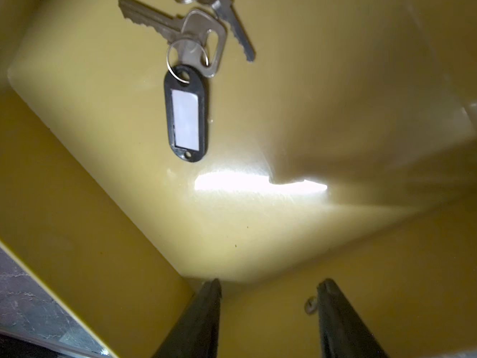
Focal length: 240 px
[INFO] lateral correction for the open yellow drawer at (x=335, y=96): 31 mm to the right
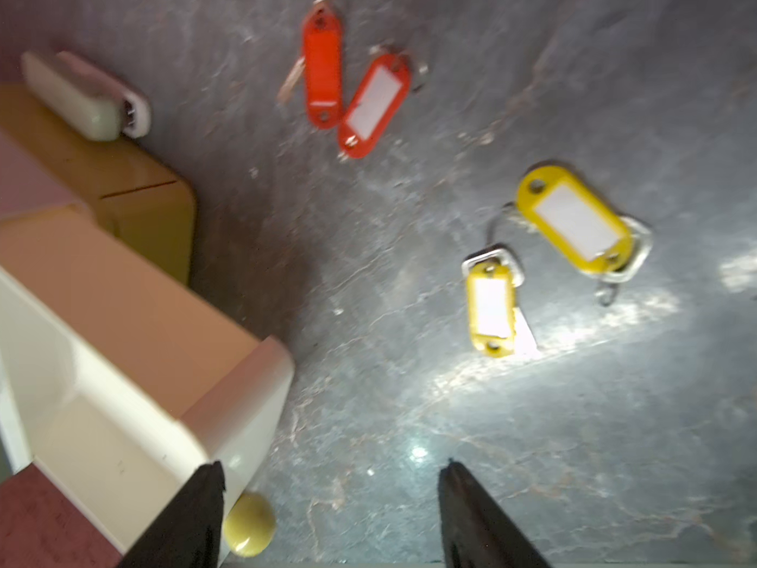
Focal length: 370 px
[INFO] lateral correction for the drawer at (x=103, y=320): 100 mm to the left
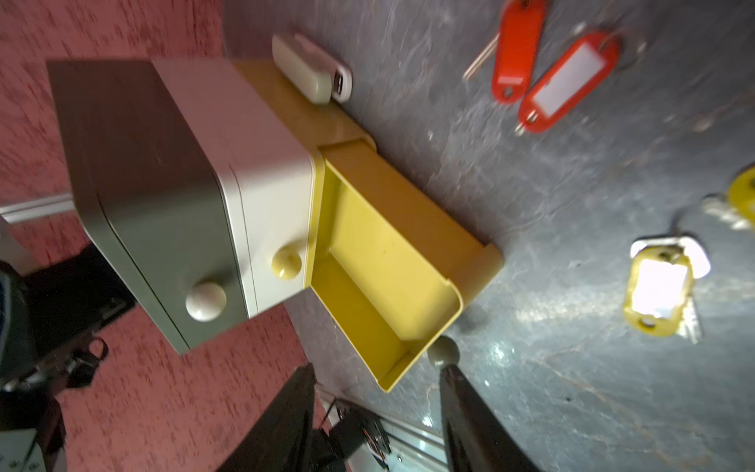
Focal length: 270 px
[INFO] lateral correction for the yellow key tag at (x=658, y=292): 145 mm to the right
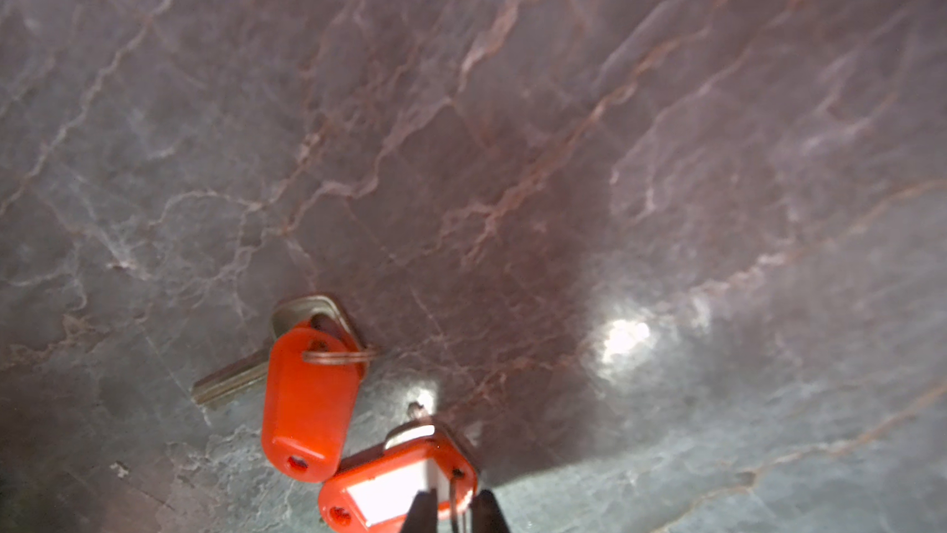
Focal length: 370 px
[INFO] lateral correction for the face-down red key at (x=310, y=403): 35 mm to the left
